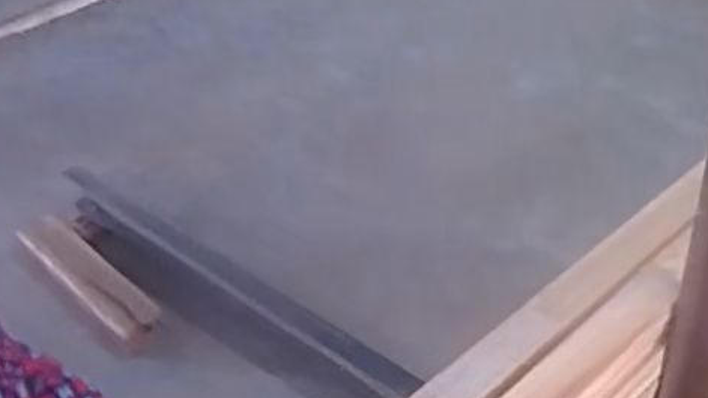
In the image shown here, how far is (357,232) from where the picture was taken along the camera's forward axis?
163.1cm

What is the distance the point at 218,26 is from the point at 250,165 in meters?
0.61

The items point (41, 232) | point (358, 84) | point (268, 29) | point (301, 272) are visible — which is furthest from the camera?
point (268, 29)

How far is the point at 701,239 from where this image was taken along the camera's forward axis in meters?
0.77

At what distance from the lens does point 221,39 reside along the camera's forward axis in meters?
2.34

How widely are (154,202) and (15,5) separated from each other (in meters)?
1.09

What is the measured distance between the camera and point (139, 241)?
1.67 m

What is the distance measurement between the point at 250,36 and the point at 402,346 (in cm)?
121.0

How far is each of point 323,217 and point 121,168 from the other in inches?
20.03

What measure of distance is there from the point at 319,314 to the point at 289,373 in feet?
0.36

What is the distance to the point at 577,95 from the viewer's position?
207.1cm

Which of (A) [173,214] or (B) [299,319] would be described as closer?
(B) [299,319]

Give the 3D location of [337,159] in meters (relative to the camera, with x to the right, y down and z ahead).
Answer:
(-0.031, -0.079, 1.871)

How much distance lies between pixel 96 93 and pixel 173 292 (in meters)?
0.85

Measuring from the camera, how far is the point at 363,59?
2193 mm

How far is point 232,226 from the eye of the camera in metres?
1.70

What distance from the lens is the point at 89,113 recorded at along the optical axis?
2176 millimetres

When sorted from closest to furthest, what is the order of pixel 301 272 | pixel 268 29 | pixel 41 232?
pixel 301 272 → pixel 41 232 → pixel 268 29

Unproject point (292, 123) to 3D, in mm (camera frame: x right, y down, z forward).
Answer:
(-134, -165, 2037)

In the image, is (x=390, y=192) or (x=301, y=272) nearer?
(x=301, y=272)

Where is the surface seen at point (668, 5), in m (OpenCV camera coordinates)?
(0.850, -0.525, 2.367)

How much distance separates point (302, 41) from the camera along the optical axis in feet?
7.56

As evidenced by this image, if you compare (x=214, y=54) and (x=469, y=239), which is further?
(x=214, y=54)
